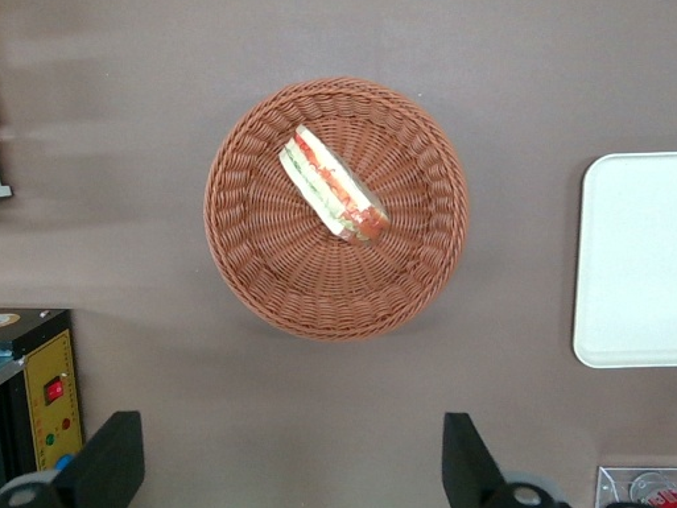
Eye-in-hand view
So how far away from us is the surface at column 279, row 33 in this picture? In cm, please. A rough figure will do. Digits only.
59
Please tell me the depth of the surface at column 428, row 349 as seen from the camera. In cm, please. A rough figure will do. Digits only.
65
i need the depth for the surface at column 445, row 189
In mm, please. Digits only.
573
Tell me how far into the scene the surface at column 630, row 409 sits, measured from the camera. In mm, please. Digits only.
663
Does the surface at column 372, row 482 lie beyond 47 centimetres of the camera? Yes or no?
yes
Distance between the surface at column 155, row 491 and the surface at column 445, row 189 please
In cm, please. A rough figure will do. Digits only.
57
